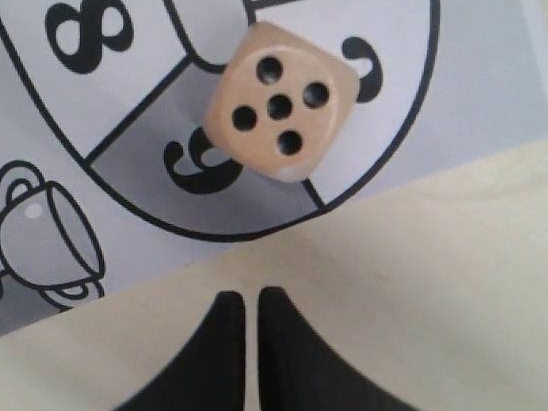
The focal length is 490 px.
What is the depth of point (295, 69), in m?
0.105
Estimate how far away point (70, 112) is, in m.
0.140
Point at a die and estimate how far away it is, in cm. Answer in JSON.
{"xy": [284, 98], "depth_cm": 10.9}
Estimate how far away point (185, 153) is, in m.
0.141
